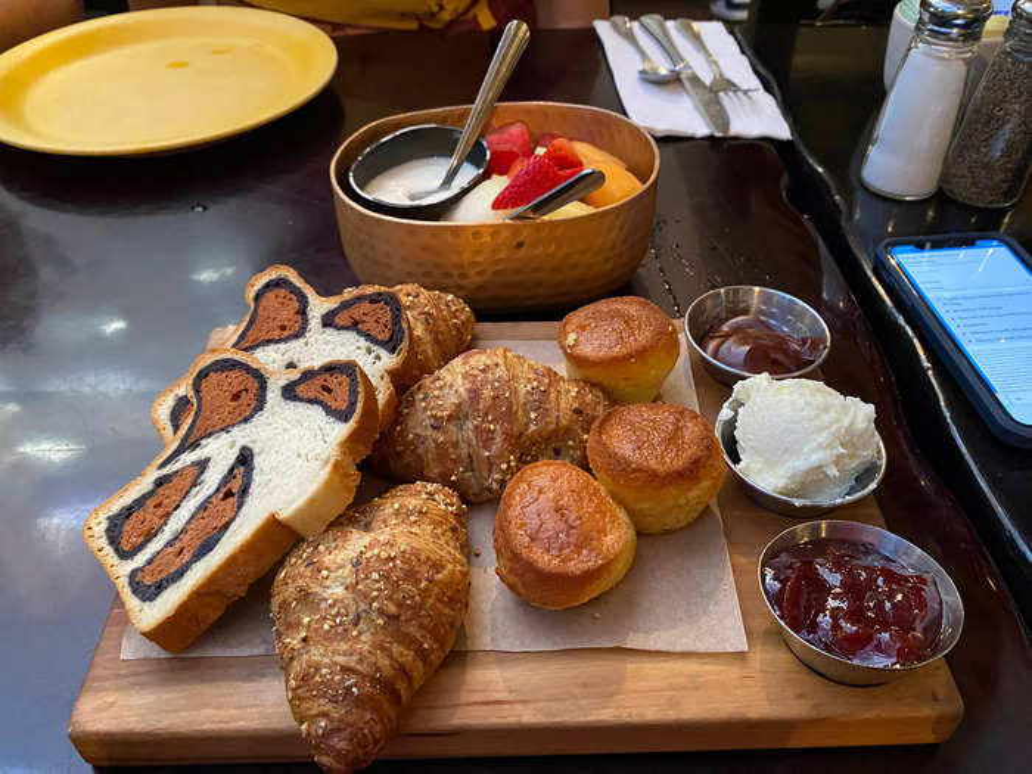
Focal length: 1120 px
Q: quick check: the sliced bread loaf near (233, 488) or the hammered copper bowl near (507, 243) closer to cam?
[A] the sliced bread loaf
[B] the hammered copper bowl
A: [A] the sliced bread loaf
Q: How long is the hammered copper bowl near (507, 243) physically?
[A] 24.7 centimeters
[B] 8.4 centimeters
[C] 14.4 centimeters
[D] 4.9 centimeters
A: [C] 14.4 centimeters
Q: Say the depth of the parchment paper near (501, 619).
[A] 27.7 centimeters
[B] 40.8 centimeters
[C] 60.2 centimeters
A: [B] 40.8 centimeters
